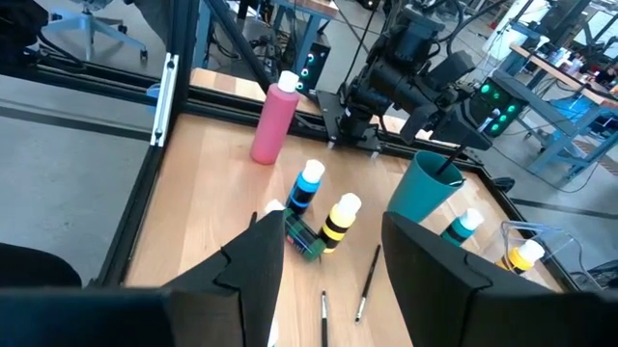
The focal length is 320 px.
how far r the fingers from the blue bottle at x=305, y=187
33.1 centimeters
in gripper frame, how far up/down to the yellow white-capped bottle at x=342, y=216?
14.3 centimeters down
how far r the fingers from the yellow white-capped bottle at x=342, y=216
30.4 centimeters
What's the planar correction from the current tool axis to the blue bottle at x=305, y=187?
1.4 centimeters left and 12.0 centimeters down
